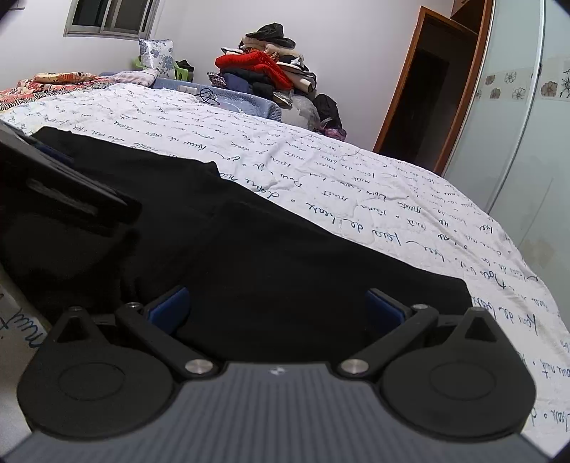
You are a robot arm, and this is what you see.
<question>Is the spot at pixel (426, 110) located more distant from the camera compared to the spot at pixel (269, 78)? Return a boolean.</question>
<answer>true</answer>
<question>Is the spot at pixel (109, 174) located more distant from the camera compared to the spot at pixel (447, 110)? Return a boolean.</question>
<answer>false</answer>
<question>Is the spot at pixel (223, 184) located more distant from the camera compared to the spot at pixel (239, 48)? Return a boolean.</question>
<answer>false</answer>
<question>Estimate the true distance between the spot at pixel (269, 78) and the spot at pixel (223, 184). Answer in m.</question>
<answer>about 2.12 m</answer>
<question>Range to the spot at pixel (455, 45), in m?</question>
<answer>about 1.94 m</answer>
